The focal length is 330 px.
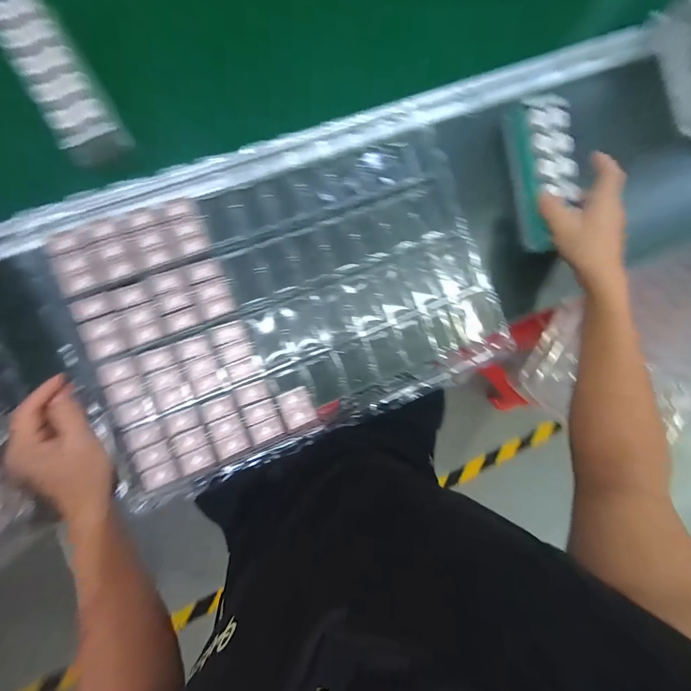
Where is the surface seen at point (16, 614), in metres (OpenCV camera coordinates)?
(-1.007, 0.825, 1.016)

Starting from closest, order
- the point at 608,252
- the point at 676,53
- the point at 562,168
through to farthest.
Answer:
1. the point at 608,252
2. the point at 562,168
3. the point at 676,53

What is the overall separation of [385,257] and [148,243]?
284 mm

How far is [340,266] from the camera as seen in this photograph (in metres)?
0.423

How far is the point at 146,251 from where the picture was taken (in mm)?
385

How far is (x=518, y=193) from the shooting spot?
45.8 cm

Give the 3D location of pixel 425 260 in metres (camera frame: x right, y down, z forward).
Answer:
(0.106, -0.112, 0.439)

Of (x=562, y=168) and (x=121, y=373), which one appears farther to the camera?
(x=562, y=168)

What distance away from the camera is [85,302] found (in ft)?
1.210

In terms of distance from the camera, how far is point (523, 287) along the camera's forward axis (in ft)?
1.544

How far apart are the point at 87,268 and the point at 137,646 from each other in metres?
0.404

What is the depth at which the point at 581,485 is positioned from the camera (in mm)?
357

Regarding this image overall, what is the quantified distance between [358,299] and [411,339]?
0.289ft

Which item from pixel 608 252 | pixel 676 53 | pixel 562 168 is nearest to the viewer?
pixel 608 252

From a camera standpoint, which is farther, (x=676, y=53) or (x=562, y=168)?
(x=676, y=53)

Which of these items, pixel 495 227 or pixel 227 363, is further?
pixel 495 227

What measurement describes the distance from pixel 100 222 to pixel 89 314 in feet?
0.350

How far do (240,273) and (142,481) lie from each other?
26.2 centimetres

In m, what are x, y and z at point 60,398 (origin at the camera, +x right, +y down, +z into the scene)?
(-0.282, 0.052, 0.328)

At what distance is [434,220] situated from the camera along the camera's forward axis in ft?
1.445

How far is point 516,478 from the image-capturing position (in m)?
1.111

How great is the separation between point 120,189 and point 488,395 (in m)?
1.235

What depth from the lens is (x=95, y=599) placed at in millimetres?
318
